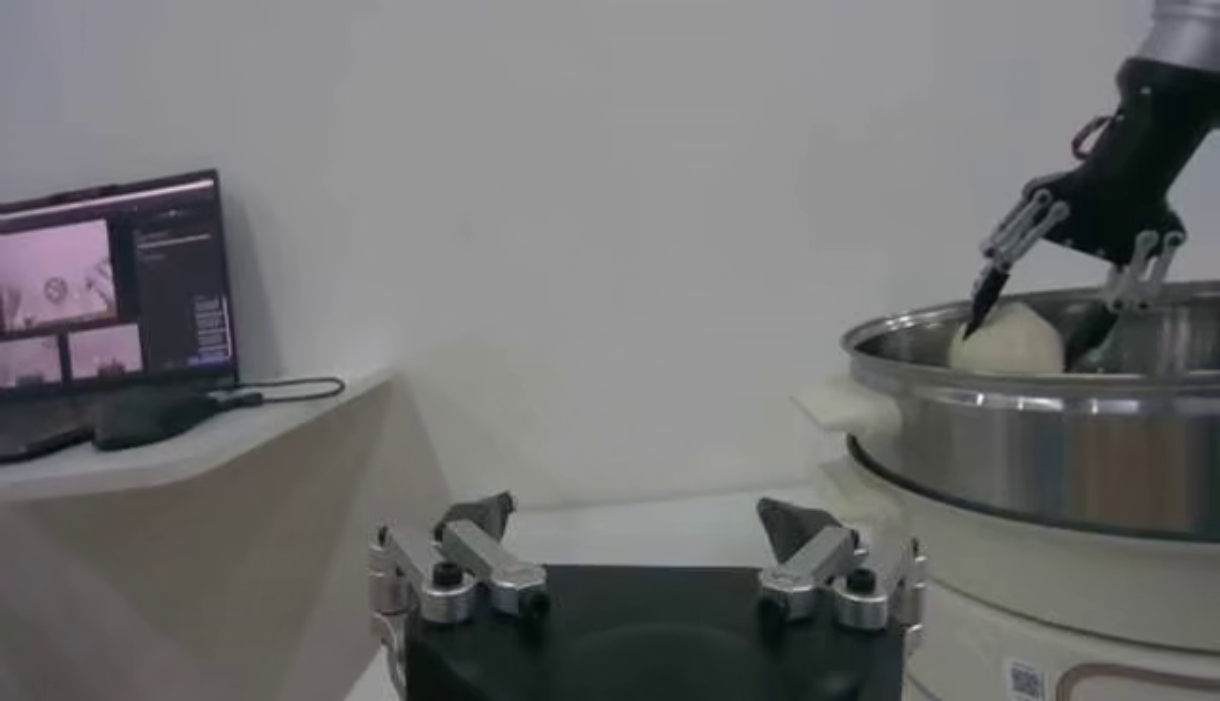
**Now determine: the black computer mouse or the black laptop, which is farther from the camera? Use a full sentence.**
Ranking the black computer mouse and the black laptop by depth, the farther comes out as the black laptop.

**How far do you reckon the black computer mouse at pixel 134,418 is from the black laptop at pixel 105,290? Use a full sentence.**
From the black computer mouse at pixel 134,418 to the black laptop at pixel 105,290 it is 345 mm.

